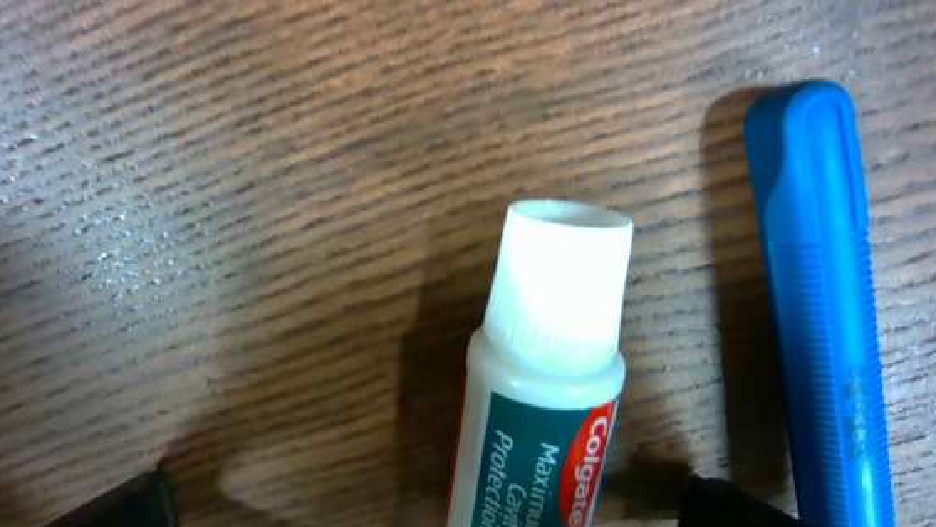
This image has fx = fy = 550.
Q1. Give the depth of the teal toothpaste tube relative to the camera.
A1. approximately 67 mm

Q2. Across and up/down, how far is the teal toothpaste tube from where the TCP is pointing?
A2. right by 13 mm, up by 34 mm

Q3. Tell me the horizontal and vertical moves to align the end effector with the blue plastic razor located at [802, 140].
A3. right by 46 mm, up by 61 mm

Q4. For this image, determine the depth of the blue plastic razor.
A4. approximately 68 mm

